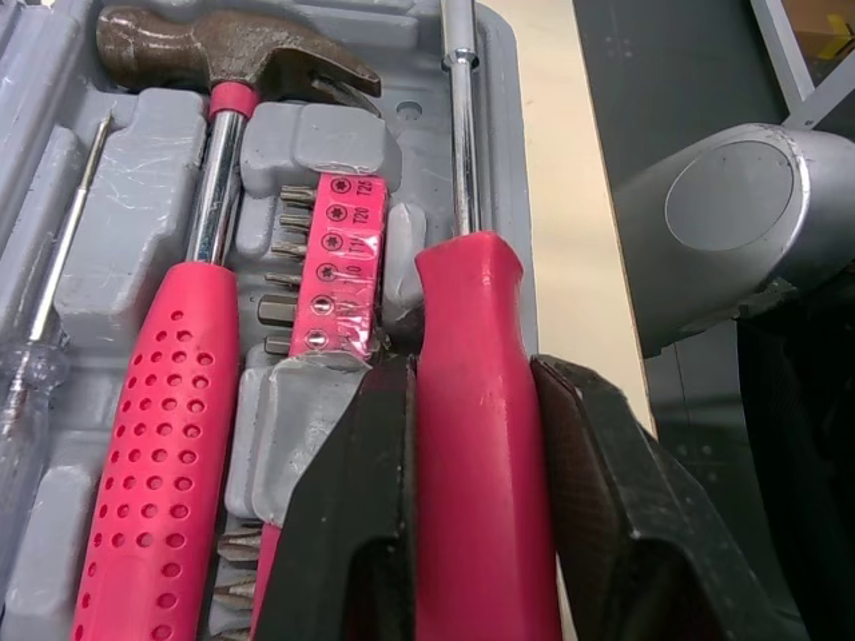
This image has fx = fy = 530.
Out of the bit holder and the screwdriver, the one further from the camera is the bit holder.
